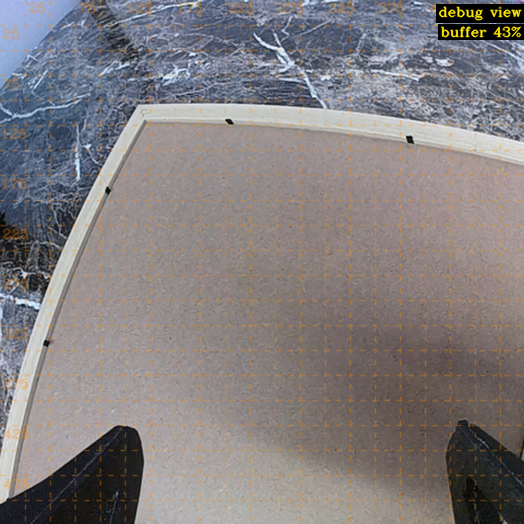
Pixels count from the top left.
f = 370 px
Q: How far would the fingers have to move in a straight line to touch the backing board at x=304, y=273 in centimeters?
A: 12.8 cm
